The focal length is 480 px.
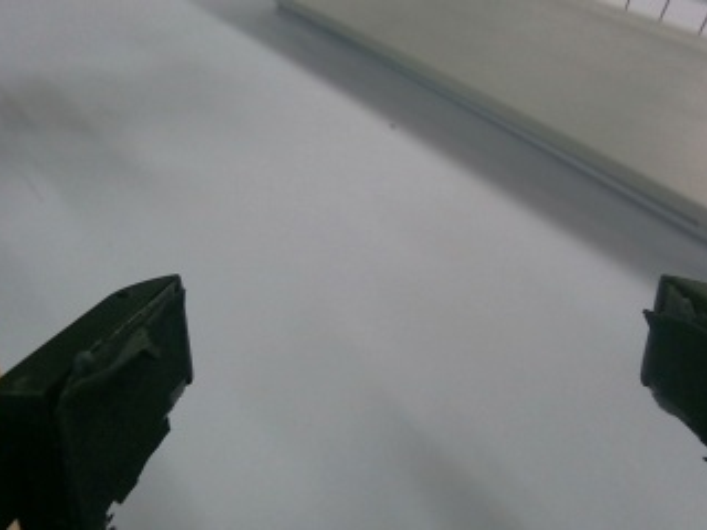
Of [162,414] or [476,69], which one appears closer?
[162,414]

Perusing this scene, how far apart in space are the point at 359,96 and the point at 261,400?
201mm

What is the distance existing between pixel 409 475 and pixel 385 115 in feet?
0.665

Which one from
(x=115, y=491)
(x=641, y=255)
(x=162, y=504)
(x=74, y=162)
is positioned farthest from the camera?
(x=74, y=162)

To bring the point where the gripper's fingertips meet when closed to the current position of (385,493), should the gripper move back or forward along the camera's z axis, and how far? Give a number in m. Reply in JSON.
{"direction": "forward", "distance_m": 0.042}

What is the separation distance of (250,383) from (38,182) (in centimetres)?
17.8

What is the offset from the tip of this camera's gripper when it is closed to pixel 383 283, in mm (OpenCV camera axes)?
(0, 0, 95)

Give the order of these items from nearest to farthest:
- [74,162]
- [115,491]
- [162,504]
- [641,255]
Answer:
[115,491] → [162,504] → [641,255] → [74,162]

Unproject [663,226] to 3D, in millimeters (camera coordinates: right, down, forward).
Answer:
(143, -18, 215)

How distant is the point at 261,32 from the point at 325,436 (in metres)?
0.307

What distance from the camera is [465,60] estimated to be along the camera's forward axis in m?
0.291

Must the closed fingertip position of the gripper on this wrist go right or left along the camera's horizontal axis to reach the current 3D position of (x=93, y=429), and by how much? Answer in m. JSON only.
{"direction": "left", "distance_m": 0.048}

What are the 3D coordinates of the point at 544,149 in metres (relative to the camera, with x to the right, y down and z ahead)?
(0.101, -0.061, 0.250)

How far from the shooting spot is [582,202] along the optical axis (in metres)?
0.229

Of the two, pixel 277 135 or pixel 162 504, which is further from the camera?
pixel 277 135

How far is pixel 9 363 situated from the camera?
0.631 feet

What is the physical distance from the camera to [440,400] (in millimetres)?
173

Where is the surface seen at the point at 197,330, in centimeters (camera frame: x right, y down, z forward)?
(-6.4, 2.7, 19.9)

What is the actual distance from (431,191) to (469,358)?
0.094 meters

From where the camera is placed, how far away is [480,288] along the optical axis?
202 mm

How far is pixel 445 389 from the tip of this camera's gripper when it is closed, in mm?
76

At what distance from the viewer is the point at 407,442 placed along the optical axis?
6.47 inches

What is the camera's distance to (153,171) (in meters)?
0.264

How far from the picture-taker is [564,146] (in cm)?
24.1

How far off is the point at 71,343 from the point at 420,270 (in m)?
0.158

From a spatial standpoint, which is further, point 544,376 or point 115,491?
point 544,376

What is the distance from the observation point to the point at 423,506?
15.1 cm
